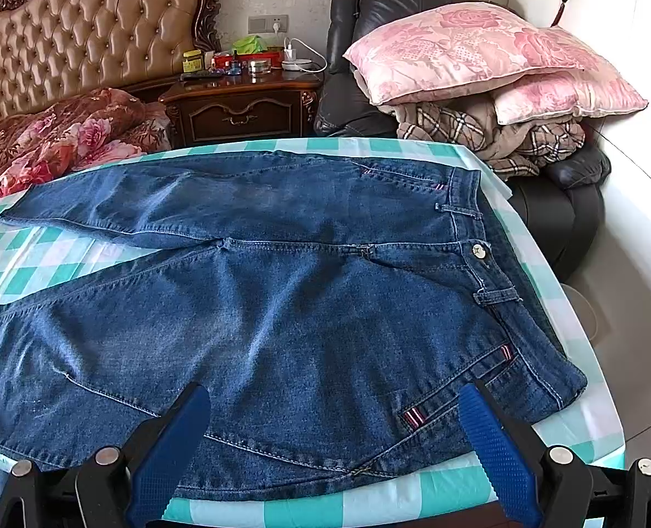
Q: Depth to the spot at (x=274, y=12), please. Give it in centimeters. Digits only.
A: 119.1
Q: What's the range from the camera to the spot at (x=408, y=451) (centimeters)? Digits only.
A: 21.3
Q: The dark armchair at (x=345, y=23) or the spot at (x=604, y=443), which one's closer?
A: spot at (x=604, y=443)
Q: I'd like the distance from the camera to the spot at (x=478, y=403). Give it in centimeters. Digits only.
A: 9.2
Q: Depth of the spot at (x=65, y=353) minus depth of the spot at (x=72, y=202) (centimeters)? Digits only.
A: -22.3
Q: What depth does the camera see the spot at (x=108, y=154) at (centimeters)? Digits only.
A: 93.6
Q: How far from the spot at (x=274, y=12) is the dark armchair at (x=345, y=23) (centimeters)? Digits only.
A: 38.6
